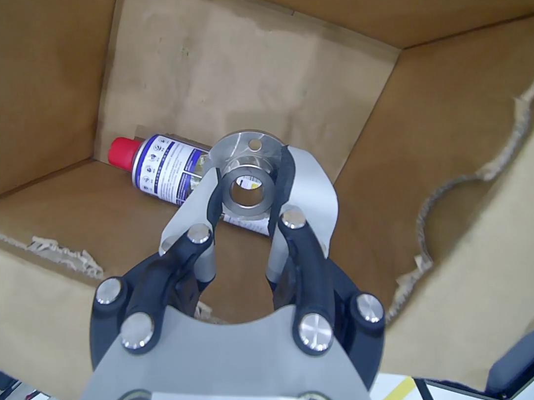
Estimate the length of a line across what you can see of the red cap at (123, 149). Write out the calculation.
Physical size: about 3.0 cm
Endpoints: (117, 166), (128, 138)
Apparent size = sqrt((128 - 117)^2 + (166 - 138)^2) = 30 px
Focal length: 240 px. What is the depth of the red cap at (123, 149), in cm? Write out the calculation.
Depth = focal length * physical size / apparent size = 240 * 3.0 / 30 = 24.0 cm
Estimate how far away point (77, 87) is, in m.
0.23
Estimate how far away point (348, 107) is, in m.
0.24
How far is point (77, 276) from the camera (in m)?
0.15
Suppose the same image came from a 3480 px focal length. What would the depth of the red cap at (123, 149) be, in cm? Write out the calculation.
Depth = focal length * physical size / apparent size = 3480 * 3.0 / 30 = 348.0 cm
